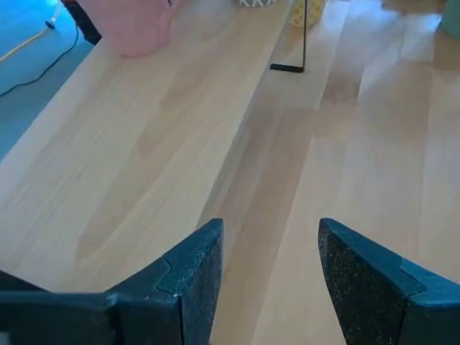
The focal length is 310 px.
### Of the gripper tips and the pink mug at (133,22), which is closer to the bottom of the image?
The gripper tips.

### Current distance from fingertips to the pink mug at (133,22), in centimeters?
25.8 centimeters.

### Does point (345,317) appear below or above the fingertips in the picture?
Below.

